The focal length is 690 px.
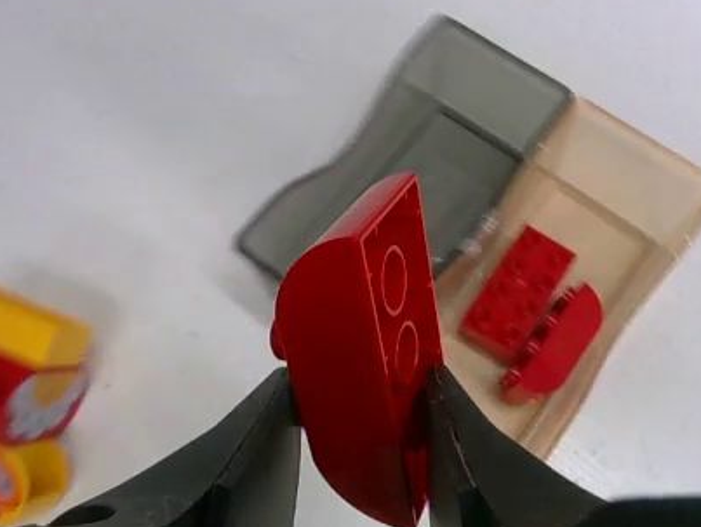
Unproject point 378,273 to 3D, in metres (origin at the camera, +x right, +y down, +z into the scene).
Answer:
(0.005, 0.002, 0.116)

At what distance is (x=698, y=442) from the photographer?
0.33 meters

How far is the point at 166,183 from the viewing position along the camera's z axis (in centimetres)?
39.1

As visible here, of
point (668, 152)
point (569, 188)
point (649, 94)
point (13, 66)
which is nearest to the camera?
point (668, 152)

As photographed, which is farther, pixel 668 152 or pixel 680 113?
pixel 680 113

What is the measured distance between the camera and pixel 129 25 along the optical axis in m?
0.43

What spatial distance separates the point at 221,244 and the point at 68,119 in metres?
0.12

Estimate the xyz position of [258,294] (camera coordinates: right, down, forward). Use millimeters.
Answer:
(-48, 17, 364)

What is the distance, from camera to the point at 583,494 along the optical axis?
2.91 inches

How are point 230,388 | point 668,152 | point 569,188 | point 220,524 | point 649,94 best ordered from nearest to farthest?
point 220,524 < point 668,152 < point 230,388 < point 569,188 < point 649,94

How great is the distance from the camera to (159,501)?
0.08 metres

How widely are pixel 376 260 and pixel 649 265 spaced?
0.27 meters

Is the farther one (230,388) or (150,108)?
(150,108)

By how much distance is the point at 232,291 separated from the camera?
36.5 cm

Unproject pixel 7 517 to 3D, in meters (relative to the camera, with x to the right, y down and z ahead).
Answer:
(-0.147, 0.109, 0.296)

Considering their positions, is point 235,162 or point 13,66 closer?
point 235,162

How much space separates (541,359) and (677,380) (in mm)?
84

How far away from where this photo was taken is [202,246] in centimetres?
37.6

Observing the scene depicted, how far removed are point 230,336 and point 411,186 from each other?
9.58 inches

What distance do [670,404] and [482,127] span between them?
18.0cm

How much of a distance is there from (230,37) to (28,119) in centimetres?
12.7

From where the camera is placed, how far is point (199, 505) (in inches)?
3.06

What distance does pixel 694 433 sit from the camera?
0.33m
